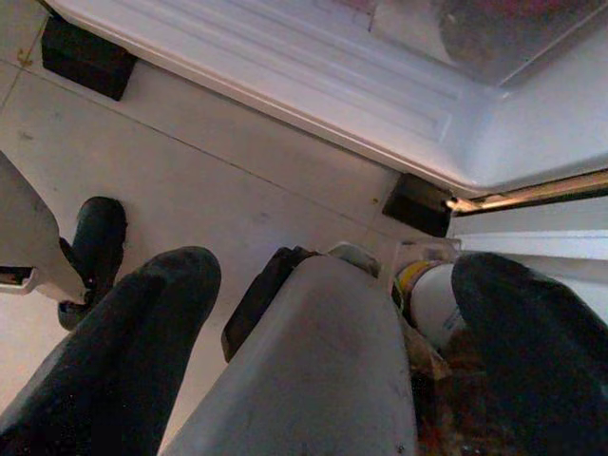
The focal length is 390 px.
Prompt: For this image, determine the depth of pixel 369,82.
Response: about 18.5 in

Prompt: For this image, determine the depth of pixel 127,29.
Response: about 19.8 in

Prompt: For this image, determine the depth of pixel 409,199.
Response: about 21.3 in

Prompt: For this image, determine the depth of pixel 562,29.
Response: about 13.6 in

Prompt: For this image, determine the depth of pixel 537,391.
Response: about 2.8 in

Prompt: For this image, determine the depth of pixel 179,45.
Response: about 19.7 in

